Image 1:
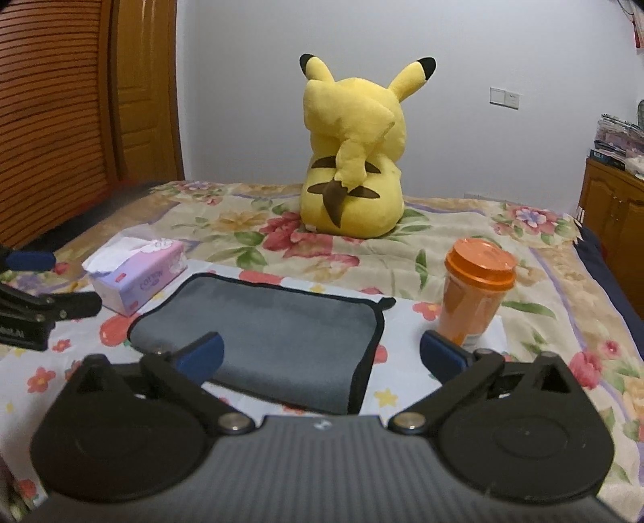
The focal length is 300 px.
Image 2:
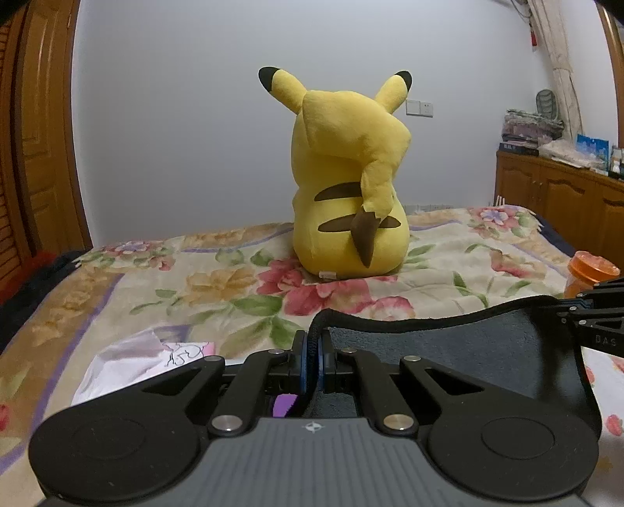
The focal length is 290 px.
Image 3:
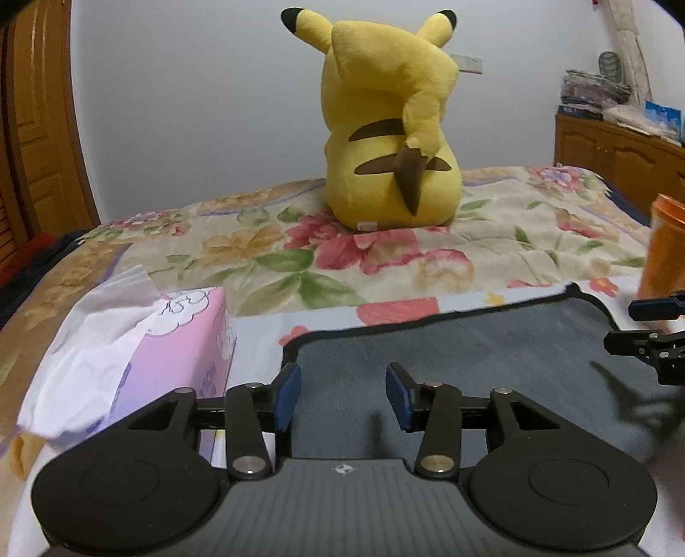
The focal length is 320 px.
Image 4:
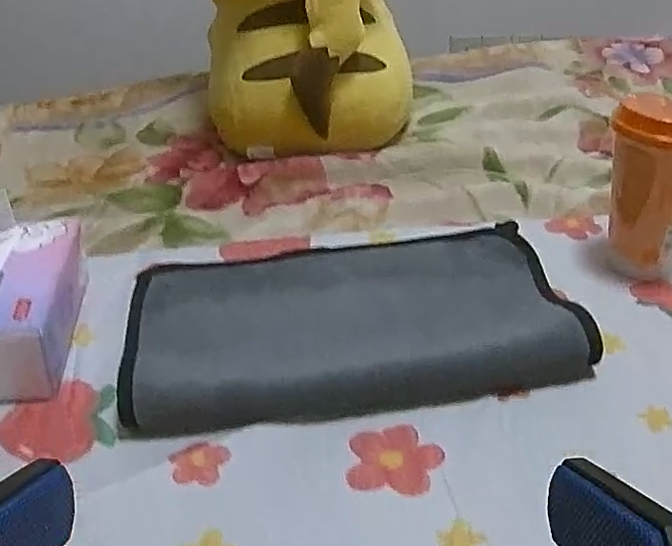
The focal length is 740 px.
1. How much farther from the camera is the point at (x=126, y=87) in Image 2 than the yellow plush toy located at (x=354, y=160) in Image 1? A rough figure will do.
20 in
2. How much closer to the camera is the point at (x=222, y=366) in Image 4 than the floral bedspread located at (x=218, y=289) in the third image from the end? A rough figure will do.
3 in
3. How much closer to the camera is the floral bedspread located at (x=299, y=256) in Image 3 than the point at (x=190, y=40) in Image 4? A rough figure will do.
51 in
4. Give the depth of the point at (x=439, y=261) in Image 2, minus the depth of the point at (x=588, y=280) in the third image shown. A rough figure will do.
11 in
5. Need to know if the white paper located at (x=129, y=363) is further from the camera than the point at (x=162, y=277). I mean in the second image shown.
no
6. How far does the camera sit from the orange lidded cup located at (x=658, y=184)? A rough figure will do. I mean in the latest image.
roughly 20 in
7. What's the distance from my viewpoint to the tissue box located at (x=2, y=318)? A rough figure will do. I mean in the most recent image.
roughly 17 in
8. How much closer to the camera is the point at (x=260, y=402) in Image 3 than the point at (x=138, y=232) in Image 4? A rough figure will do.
23 in
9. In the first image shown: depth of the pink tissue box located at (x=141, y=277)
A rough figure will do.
roughly 15 in
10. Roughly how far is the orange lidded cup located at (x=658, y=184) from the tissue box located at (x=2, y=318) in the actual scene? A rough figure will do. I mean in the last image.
roughly 18 in
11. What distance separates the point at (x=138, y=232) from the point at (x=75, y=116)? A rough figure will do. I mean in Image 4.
roughly 15 in
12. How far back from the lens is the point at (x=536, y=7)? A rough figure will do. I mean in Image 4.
roughly 72 in
